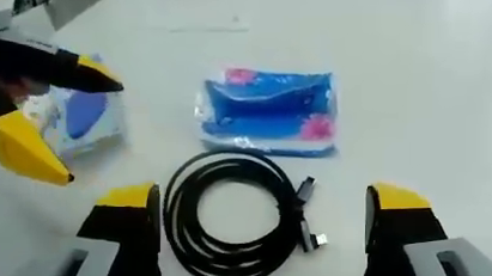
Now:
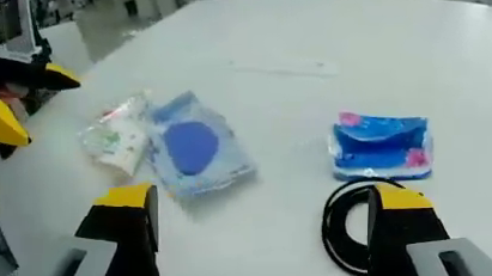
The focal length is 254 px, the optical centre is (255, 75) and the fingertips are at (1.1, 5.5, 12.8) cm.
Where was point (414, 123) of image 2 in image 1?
[314, 80]
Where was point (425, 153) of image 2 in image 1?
[329, 122]
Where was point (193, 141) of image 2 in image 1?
[86, 105]
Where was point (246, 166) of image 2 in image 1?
[117, 129]
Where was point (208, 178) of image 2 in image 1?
[85, 141]
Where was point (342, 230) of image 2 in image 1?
[190, 212]
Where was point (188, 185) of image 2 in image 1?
[67, 147]
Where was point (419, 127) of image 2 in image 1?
[319, 85]
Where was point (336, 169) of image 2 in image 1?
[204, 135]
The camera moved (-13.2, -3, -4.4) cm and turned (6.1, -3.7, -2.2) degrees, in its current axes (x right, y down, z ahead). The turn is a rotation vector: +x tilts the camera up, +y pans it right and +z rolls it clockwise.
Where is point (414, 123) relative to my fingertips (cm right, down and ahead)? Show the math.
Match in image 1: (314, 80)
Lens distortion: too large to triangulate
Estimated depth ~ 26.8 cm
Right of the camera ~ 19.9 cm
Down from the camera ~ 6.1 cm
From the fingertips = (right, down, depth) - fingertips = (19.9, 6.1, 26.8) - (1.1, 5.5, 12.8) = (18.8, 0.6, 14.0) cm
Between the fingers? no
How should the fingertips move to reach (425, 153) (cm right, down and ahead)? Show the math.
Match in image 1: (329, 122)
Lens distortion: too large to triangulate
Estimated depth ~ 25.8 cm
Right of the camera ~ 21.5 cm
Down from the camera ~ 10.0 cm
From the fingertips = (right, down, depth) - fingertips = (21.5, 10.0, 25.8) - (1.1, 5.5, 12.8) = (20.4, 4.5, 13.0) cm
Between the fingers? no
